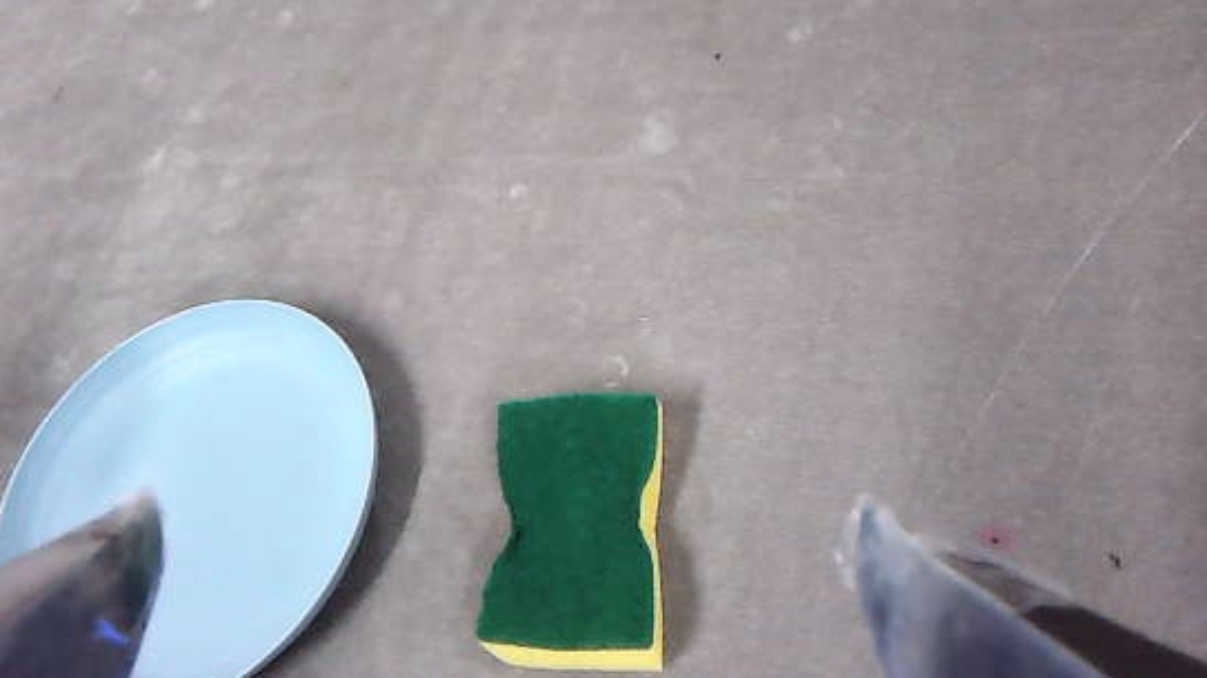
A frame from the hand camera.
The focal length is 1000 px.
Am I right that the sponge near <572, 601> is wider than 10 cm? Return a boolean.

False

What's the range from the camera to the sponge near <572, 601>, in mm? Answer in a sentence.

In this image, the depth of the sponge near <572, 601> is roughly 359 mm.

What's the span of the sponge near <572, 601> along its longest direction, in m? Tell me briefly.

Physically, the sponge near <572, 601> is about 0.101 m in length.

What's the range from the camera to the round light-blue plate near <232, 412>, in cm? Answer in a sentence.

The range from the camera to the round light-blue plate near <232, 412> is 49.3 cm.

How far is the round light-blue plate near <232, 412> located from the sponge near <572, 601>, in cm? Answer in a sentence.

A string stretched from the round light-blue plate near <232, 412> to the sponge near <572, 601> would measure 21.6 cm.

